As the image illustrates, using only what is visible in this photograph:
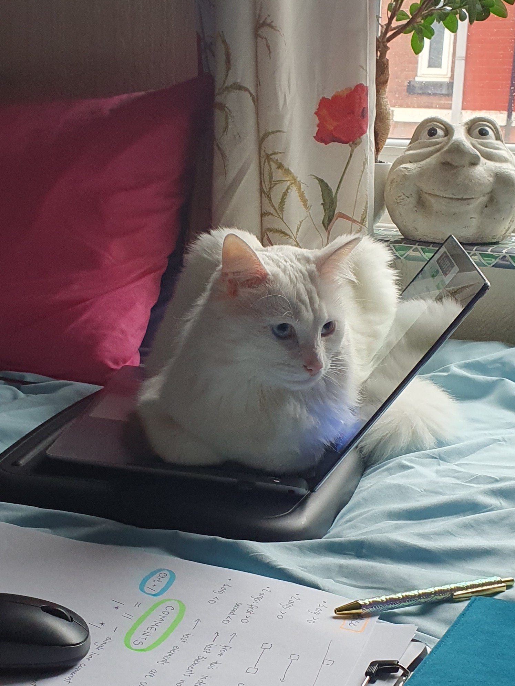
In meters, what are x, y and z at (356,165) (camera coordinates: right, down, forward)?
(0.17, -0.30, 1.26)

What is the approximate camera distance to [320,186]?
129 centimetres

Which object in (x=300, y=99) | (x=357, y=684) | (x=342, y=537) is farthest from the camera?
(x=300, y=99)

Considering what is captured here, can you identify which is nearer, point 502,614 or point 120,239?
point 502,614

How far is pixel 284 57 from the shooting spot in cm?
122

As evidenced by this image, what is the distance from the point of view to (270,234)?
1312 mm

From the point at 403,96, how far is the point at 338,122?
1.89ft

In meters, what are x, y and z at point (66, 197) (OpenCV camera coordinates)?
(-0.30, -0.23, 1.16)

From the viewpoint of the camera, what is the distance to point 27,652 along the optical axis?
1.72ft

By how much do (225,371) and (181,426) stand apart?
0.09m

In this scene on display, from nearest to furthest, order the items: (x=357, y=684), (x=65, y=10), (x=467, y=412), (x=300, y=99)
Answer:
1. (x=357, y=684)
2. (x=467, y=412)
3. (x=300, y=99)
4. (x=65, y=10)

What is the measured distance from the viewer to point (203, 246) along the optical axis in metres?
1.01

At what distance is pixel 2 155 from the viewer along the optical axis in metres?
1.19

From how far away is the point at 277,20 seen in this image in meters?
1.20

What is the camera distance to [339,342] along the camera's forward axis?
2.67 ft

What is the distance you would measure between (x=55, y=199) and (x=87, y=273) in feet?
0.41

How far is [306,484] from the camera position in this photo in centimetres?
77

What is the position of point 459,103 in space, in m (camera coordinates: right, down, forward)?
(0.47, -0.56, 1.72)

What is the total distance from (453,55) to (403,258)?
593mm

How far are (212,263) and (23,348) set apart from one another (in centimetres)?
36

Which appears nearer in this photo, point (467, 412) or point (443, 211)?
point (467, 412)

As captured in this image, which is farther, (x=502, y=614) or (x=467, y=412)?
(x=467, y=412)

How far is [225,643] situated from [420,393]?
1.61ft
